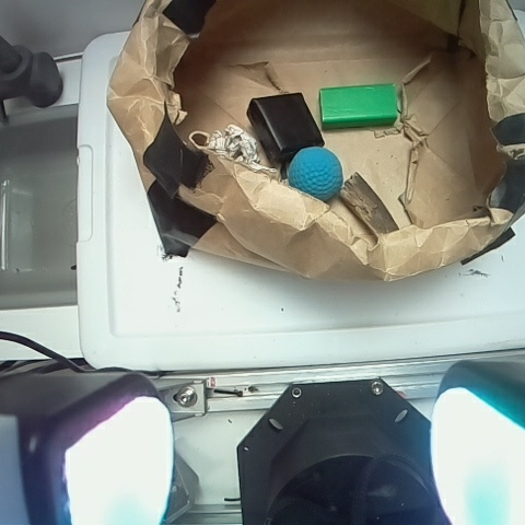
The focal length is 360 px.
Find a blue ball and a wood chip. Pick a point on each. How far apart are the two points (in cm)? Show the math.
Blue ball: at (315, 172), depth ~ 26.1 cm
Wood chip: at (370, 205), depth ~ 28.2 cm
Offset across the image ~ 4.9 cm
Depth offset = 28.2 - 26.1 = 2.1 cm
Total distance = sqrt(offset across the image**2 + depth offset**2) = sqrt(4.9**2 + 2.1**2) = 5.3 cm
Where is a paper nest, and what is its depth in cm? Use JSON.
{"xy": [283, 218], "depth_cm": 18.7}
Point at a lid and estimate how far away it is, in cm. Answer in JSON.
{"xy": [317, 317], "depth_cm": 29.1}
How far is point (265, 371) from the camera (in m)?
0.292
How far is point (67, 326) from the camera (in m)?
0.346
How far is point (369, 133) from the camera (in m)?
0.295
